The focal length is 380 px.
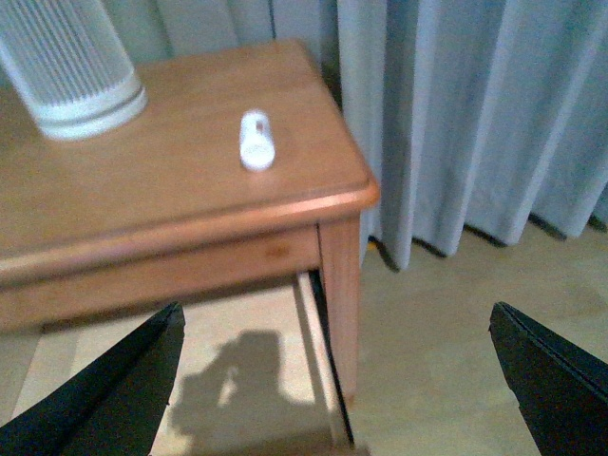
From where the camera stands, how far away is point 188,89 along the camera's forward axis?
1.591 ft

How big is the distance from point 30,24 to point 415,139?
0.549 metres

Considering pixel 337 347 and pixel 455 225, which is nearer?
pixel 337 347

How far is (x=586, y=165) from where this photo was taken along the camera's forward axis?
756 millimetres

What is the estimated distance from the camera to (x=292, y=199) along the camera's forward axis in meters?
0.304

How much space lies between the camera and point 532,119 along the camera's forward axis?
69.7 cm

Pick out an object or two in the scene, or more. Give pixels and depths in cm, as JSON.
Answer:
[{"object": "small white medicine bottle", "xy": [255, 142], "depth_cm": 32.7}]

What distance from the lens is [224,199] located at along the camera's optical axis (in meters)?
0.309

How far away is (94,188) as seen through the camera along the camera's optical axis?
345mm

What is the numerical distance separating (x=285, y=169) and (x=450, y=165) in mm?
538

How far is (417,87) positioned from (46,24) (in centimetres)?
49.1

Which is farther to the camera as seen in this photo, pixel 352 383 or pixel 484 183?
pixel 484 183

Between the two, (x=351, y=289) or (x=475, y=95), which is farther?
(x=475, y=95)

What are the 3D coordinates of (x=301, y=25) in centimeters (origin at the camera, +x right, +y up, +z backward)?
(-0.4, 32.1, -58.1)

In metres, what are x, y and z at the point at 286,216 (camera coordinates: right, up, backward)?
(-0.014, 0.013, -0.306)

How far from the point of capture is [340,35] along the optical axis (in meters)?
0.546

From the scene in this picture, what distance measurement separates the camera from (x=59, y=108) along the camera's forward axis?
40.7 centimetres

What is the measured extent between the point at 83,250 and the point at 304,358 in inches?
9.36
